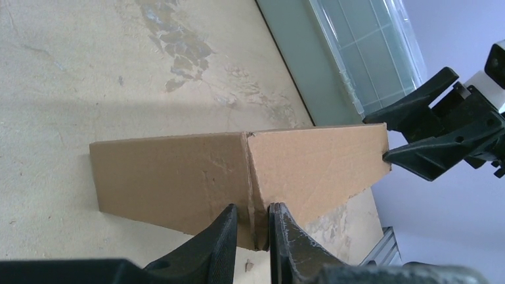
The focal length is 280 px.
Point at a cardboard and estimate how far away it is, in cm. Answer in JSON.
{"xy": [171, 179], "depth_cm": 17.5}
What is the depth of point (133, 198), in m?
0.208
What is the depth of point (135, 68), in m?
0.310
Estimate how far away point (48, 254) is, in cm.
21.4
